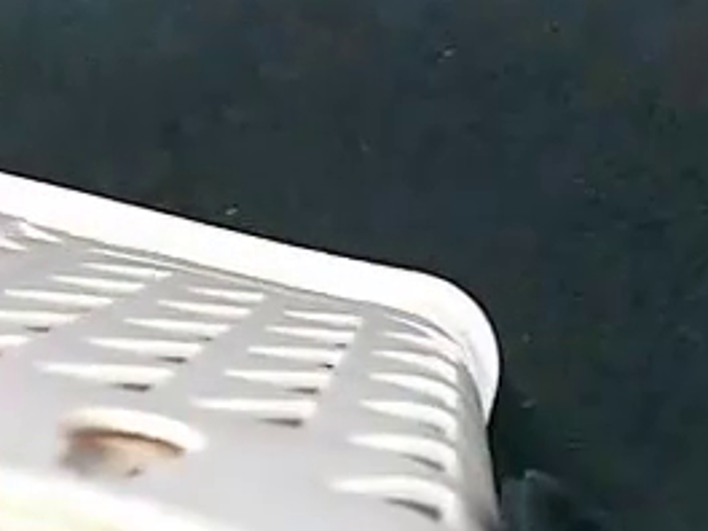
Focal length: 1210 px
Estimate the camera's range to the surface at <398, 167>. 211 millimeters
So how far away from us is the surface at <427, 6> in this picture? 205 millimeters
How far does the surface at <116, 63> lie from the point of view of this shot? 212 millimeters
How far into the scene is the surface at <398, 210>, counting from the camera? 213 millimeters
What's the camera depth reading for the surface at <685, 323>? 213 millimeters
